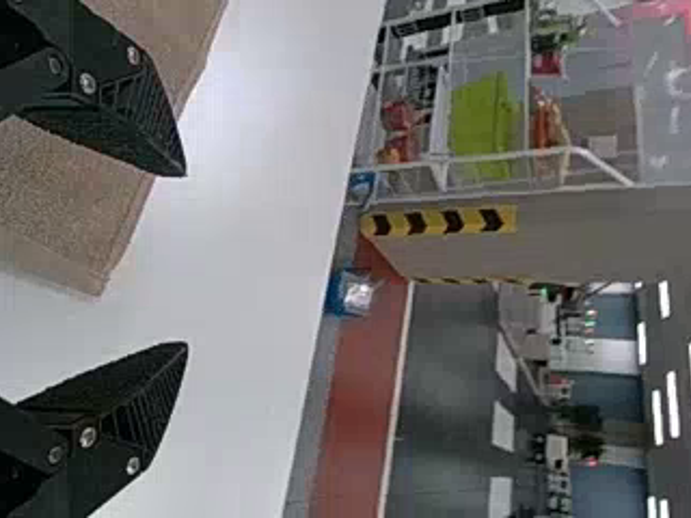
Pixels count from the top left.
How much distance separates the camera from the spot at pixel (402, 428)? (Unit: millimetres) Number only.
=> 3165
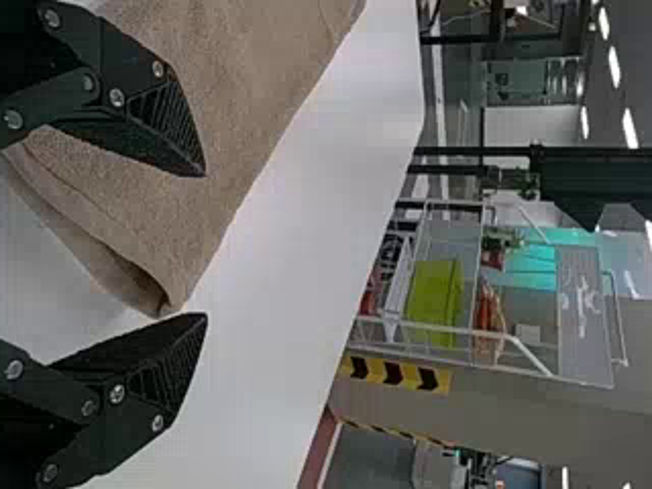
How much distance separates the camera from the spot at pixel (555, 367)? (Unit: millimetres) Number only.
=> 2119
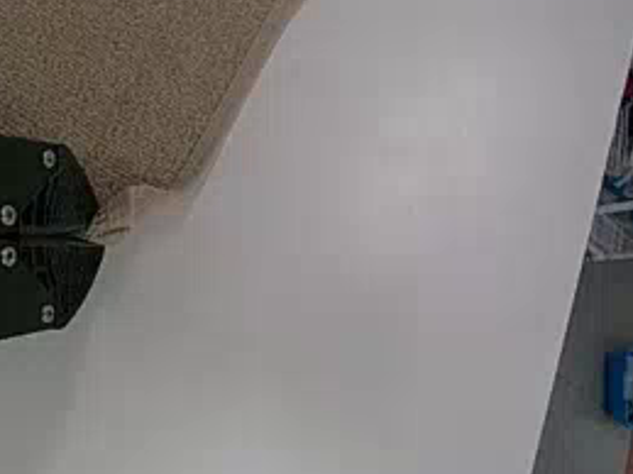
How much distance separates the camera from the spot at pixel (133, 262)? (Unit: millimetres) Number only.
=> 217
